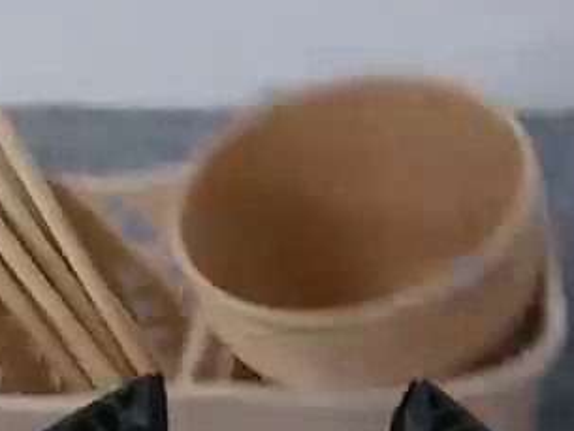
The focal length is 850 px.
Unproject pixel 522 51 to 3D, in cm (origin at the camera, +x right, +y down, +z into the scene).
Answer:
(11.8, -8.3, 44.0)

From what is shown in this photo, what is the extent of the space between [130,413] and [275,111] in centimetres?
11.5

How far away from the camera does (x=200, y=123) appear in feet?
1.538

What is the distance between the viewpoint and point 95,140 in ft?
1.559

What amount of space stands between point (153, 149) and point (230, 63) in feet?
0.227

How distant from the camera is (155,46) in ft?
1.592

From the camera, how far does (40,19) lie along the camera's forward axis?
19.19 inches

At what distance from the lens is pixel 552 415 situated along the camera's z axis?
31.8cm

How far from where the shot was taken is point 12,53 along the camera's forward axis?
1.690 feet

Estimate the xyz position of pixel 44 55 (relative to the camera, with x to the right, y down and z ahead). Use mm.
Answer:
(-148, -97, 509)

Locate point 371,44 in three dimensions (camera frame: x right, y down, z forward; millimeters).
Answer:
(45, -91, 454)

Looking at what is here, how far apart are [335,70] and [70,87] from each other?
171 millimetres

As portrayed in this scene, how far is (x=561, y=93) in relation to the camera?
45.3cm

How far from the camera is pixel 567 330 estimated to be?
341 mm

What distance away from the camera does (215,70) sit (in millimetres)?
490
